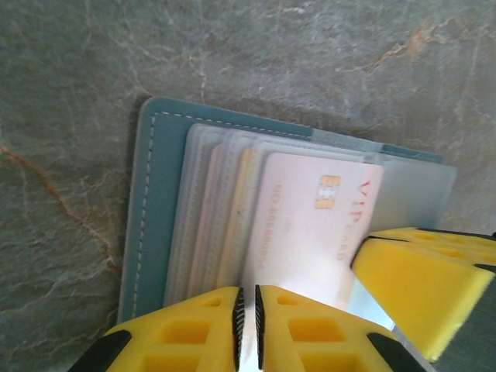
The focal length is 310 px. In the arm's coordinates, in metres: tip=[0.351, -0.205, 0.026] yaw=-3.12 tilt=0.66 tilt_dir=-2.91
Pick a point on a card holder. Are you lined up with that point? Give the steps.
Card holder: at (151, 217)
Where the gripper would land if lowered straight down: (246, 298)
Error right in the picture: about -0.022 m
Error up in the picture: about 0.029 m
Picture right, in the arm's axes = (cos(yaw), sin(yaw)) = (cos(-3.12), sin(-3.12)) = (-1.000, -0.022)
Picture up, in the arm's axes = (-sin(yaw), cos(yaw)) = (0.022, -1.000)
Move = error right * picture right + error up * picture up = -0.022 * (-1.000, -0.022) + 0.029 * (0.022, -1.000) = (0.023, -0.029) m
Target = tip + move = (0.351, -0.205) + (0.023, -0.029) = (0.374, -0.234) m
Length of the move = sqrt(0.023^2 + (-0.029)^2) = 0.037 m
Lined up (within 0.02 m)? 0.037 >= 0.02, so no
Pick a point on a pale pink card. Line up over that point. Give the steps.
Pale pink card: at (301, 225)
Where the gripper would land if lowered straight down: (246, 298)
Error right in the picture: about 0.020 m
Error up in the picture: about 0.020 m
Picture right, in the arm's axes = (cos(yaw), sin(yaw)) = (cos(-3.12), sin(-3.12)) = (-1.000, -0.022)
Picture up, in the arm's axes = (-sin(yaw), cos(yaw)) = (0.022, -1.000)
Move = error right * picture right + error up * picture up = 0.020 * (-1.000, -0.022) + 0.020 * (0.022, -1.000) = (-0.020, -0.020) m
Target = tip + move = (0.351, -0.205) + (-0.020, -0.020) = (0.331, -0.225) m
Length of the move = sqrt((-0.020)^2 + (-0.020)^2) = 0.028 m
Lined up already (within 0.02 m)? 0.028 >= 0.02, so no
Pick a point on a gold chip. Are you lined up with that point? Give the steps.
Gold chip: at (329, 191)
Where the gripper would land if lowered straight down: (246, 298)
Error right in the picture: about 0.033 m
Error up in the picture: about 0.028 m
Picture right, in the arm's axes = (cos(yaw), sin(yaw)) = (cos(-3.12), sin(-3.12)) = (-1.000, -0.022)
Picture up, in the arm's axes = (-sin(yaw), cos(yaw)) = (0.022, -1.000)
Move = error right * picture right + error up * picture up = 0.033 * (-1.000, -0.022) + 0.028 * (0.022, -1.000) = (-0.032, -0.029) m
Target = tip + move = (0.351, -0.205) + (-0.032, -0.029) = (0.319, -0.234) m
Length of the move = sqrt((-0.032)^2 + (-0.029)^2) = 0.043 m
Lined up (within 0.02 m)? 0.043 >= 0.02, so no
